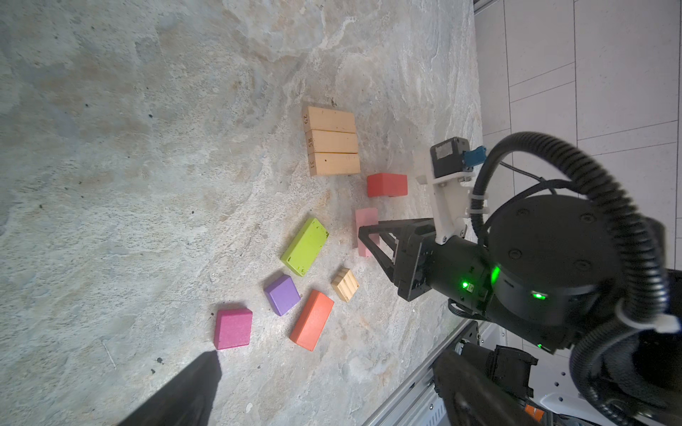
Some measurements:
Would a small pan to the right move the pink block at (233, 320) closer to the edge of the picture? Yes
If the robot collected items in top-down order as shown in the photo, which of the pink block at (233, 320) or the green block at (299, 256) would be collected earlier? The green block
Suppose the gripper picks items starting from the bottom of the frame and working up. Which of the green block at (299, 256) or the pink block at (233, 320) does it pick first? The pink block
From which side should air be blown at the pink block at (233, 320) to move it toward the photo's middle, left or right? Left
